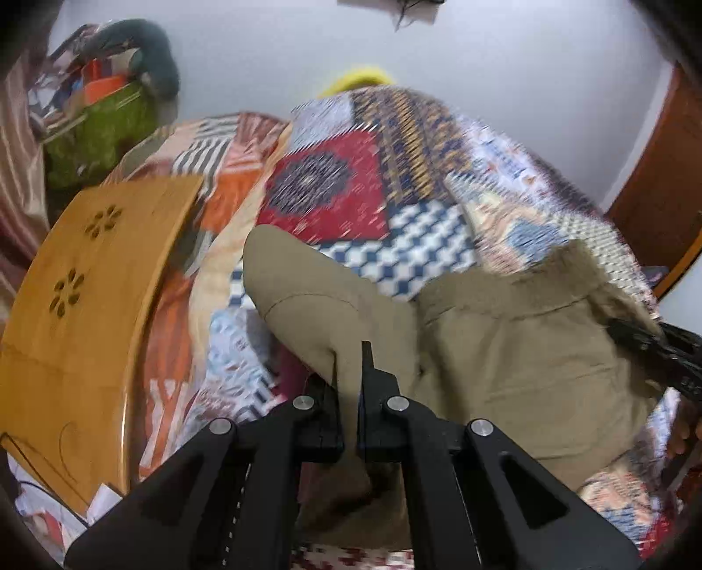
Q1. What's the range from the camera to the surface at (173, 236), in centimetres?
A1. 29.2

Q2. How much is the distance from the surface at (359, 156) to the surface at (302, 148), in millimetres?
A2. 107

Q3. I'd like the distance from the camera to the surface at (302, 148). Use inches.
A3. 14.6

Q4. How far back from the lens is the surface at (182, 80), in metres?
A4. 0.765

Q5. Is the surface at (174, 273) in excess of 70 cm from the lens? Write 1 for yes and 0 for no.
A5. 0

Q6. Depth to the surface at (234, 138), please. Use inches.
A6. 20.5

